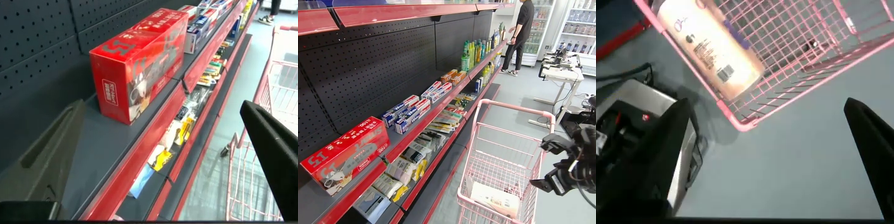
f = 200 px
1. Give the depth of the white package seen at (711, 47) relative to the camera. Reply in plain English.
Estimated at 13.9 inches.
2. From the camera, how far is the surface at (846, 213)? Reply in plain English.
Estimated at 46.1 inches.
3. What distance separates the surface at (722, 51) from the camera? Reply in plain English.
Looks like 14.0 inches.
4. For this image, is the surface at (629, 33) less than 18 inches away from the camera?
no
5. depth of the surface at (737, 76)
Reply in plain English.
14.2 inches from the camera.
6. Work out how far the surface at (840, 94) is from the camera's viewpoint. Reply in plain English.
40.9 inches.
7. Report the depth value at the surface at (833, 139). Reply in plain English.
About 42.4 inches.
8. Less than 58 inches between the lens and the surface at (757, 195)?
yes
